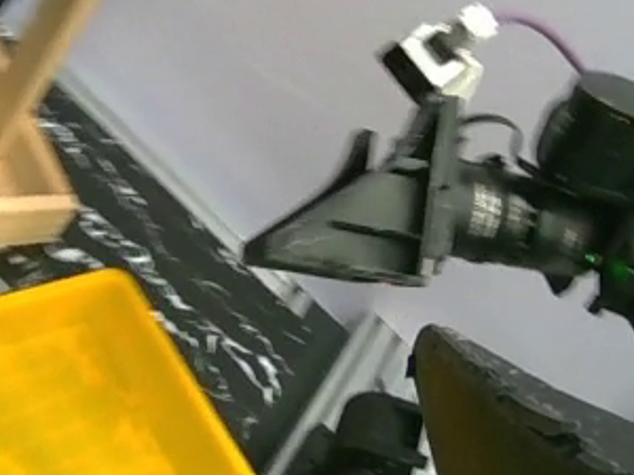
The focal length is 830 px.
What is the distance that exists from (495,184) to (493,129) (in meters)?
0.37

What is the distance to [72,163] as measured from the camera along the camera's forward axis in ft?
2.67

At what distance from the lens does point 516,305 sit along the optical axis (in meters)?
0.93

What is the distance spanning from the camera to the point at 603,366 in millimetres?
922

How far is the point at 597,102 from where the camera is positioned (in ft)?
1.52

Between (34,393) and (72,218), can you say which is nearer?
(34,393)

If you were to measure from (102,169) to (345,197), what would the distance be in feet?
1.53

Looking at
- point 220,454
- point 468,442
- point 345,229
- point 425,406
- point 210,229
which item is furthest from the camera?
point 210,229

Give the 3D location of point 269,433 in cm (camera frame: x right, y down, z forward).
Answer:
(-4.5, 18.1, 76.3)

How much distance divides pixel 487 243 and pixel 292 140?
466 mm

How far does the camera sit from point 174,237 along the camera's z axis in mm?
845

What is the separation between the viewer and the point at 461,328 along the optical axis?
37.91 inches

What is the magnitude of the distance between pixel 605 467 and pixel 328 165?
83.9 centimetres

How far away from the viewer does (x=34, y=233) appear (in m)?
0.70

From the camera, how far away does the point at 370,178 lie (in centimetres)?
44.0

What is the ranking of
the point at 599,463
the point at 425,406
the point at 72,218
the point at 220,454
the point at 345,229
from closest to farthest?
1. the point at 599,463
2. the point at 425,406
3. the point at 345,229
4. the point at 220,454
5. the point at 72,218

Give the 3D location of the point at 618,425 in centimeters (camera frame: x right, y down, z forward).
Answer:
(3.5, 2.2, 10.3)

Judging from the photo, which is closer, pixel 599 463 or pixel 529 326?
pixel 599 463

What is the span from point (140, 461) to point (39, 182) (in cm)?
26.1

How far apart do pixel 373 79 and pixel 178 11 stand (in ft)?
0.76

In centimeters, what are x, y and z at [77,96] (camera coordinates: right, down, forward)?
(-26.6, -15.7, 88.6)

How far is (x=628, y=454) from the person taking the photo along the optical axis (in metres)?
0.09
